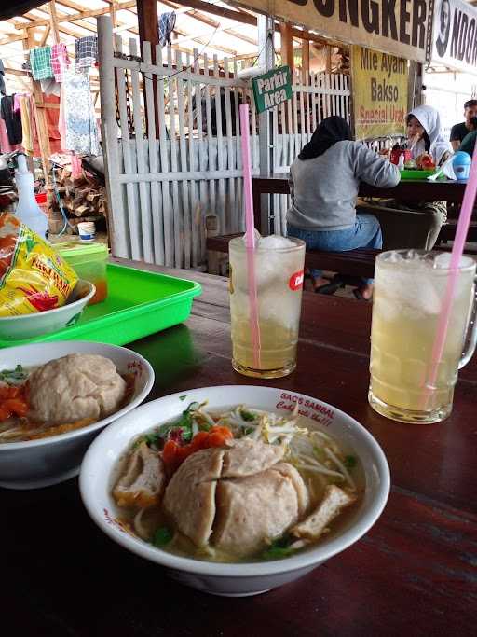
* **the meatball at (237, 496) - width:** 8.1 cm
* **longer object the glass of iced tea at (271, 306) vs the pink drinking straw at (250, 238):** The pink drinking straw
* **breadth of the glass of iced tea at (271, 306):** 6.1 cm
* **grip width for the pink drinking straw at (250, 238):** 0.7 cm
